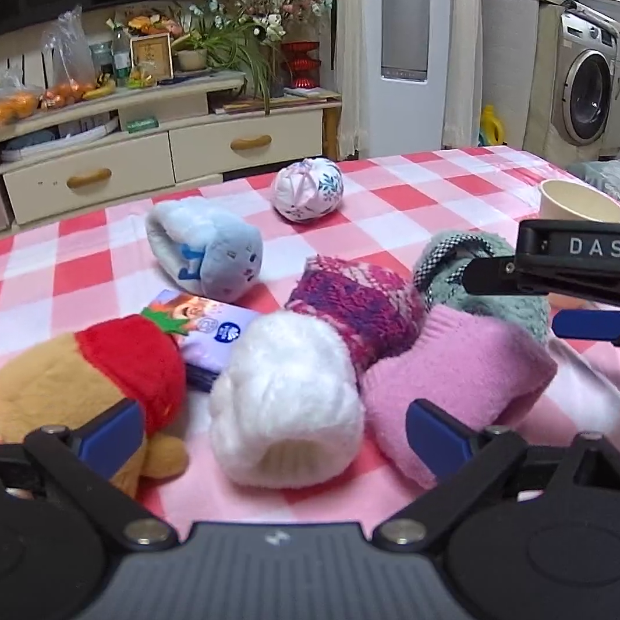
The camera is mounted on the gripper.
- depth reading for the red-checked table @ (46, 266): 0.34 metres
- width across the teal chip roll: not found
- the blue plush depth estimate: 0.26 metres
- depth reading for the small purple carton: 0.22 metres
